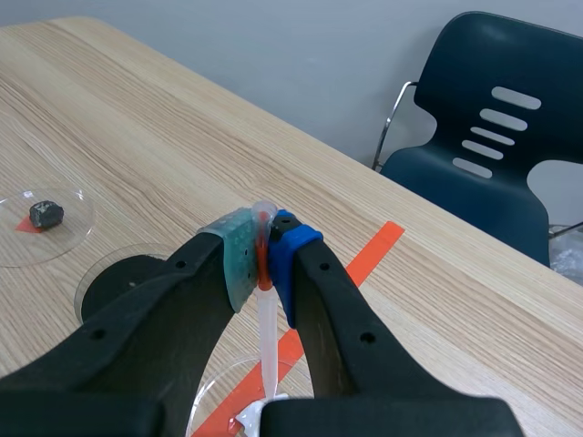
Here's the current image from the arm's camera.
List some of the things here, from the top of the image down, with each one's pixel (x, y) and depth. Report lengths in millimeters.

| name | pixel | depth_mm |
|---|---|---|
| dark blue plastic chair | [504, 96] | 813 |
| black rock | [47, 214] | 294 |
| clear petri dish | [17, 248] | 288 |
| clear petri dish | [157, 251] | 306 |
| red tape strip | [250, 389] | 238 |
| clear petri dish | [212, 393] | 233 |
| white crumpled piece | [250, 417] | 217 |

